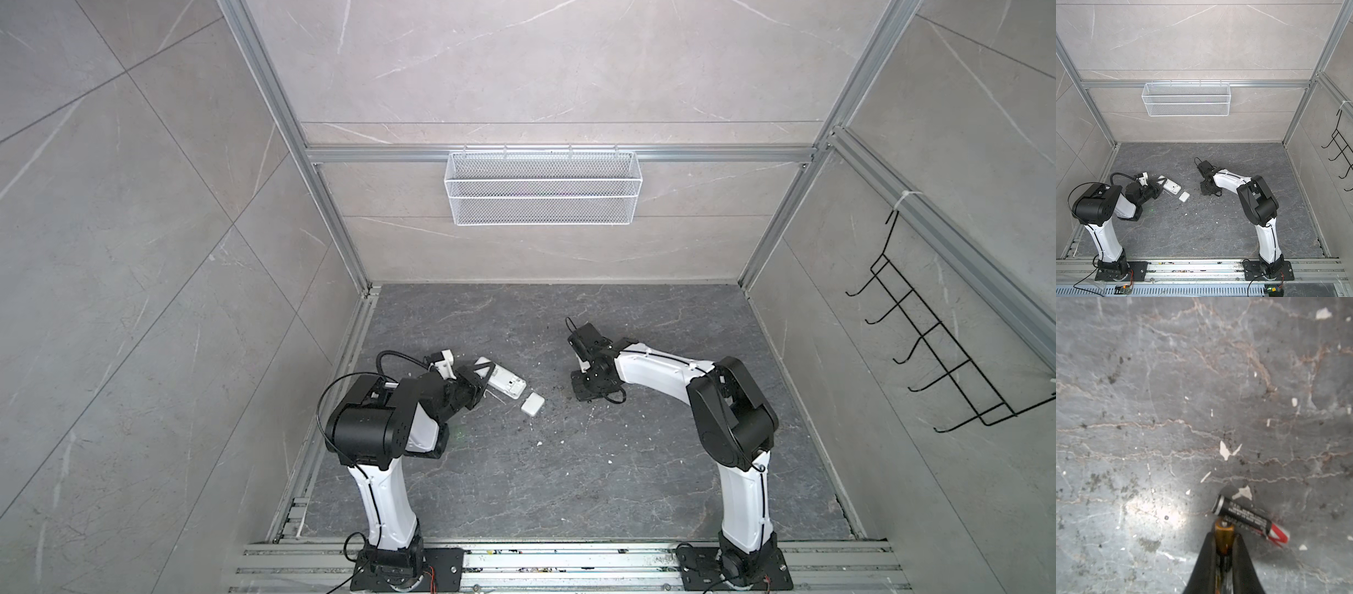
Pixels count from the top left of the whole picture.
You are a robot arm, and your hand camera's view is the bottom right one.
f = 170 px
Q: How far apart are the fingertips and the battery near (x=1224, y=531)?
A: About 11 mm from the battery near (x=1224, y=531).
